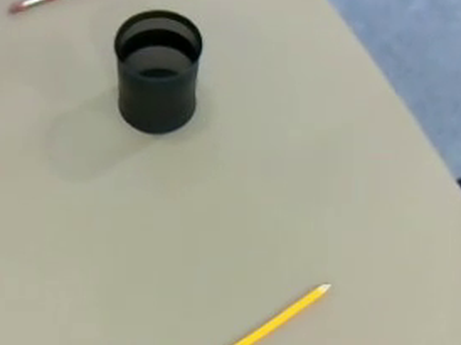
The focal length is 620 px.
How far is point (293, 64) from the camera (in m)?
0.659
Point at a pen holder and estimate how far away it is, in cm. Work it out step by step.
Pixel: (158, 42)
Edges: (158, 10), (158, 133)
Span in pixels = 133 - 10 = 123 px
Physical span ≈ 12.2 cm
Depth = focal length * physical span / span in pixels = 620 * 12.2 / 123 = 61.5 cm
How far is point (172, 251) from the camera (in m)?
0.576
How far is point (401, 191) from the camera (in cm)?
60.1
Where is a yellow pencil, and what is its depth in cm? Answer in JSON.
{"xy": [318, 291], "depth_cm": 55.6}
